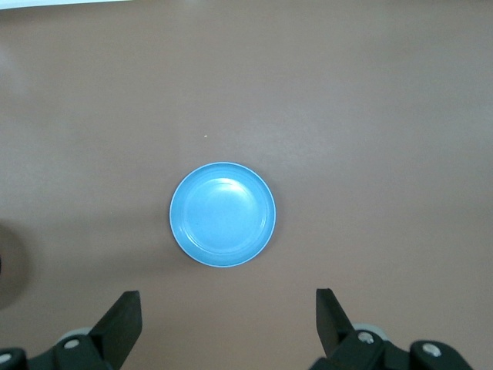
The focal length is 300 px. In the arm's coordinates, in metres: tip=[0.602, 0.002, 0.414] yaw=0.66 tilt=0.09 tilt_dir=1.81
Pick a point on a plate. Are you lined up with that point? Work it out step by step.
Plate: pixel (223, 206)
Going straight down, the gripper lands at: (232, 210)
Offset right in the image ≈ -0.017 m
Offset up in the image ≈ 0.008 m
Image right, in the arm's axes = (cos(yaw), sin(yaw)) = (cos(0.66), sin(0.66)) = (0.790, 0.613)
Image up, in the arm's axes = (-sin(yaw), cos(yaw)) = (-0.613, 0.790)
Move = offset right × image right + offset up × image up = -0.017 × (0.790, 0.613) + 0.008 × (-0.613, 0.790) = (-0.018, -0.004) m
New position = tip + move = (0.602, 0.002) + (-0.018, -0.004) = (0.584, -0.002) m
Distance to move = √((-0.018)² + (-0.004)²) = 0.018 m
Lined up (within 0.02 m)? 0.018 < 0.02, so yes
